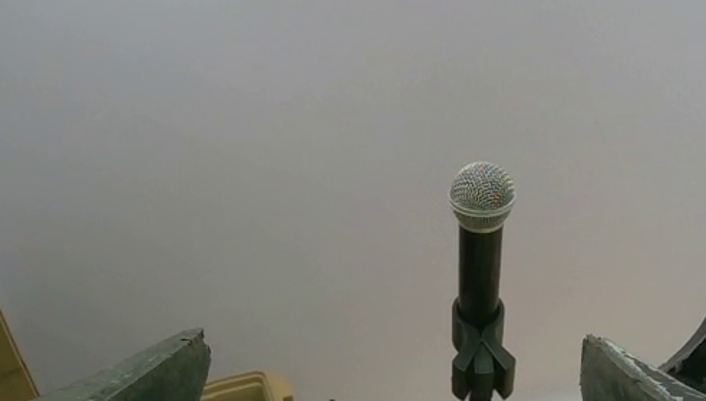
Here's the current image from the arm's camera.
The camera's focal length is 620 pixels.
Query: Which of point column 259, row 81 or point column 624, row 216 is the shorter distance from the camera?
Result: Point column 259, row 81.
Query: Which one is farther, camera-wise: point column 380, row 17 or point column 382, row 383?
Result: Point column 382, row 383.
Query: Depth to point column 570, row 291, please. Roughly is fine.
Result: 34 inches.
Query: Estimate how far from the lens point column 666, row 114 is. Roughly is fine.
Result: 32 inches.
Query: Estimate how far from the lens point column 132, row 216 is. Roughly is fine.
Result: 29 inches.
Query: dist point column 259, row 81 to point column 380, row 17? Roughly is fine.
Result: 6 inches.
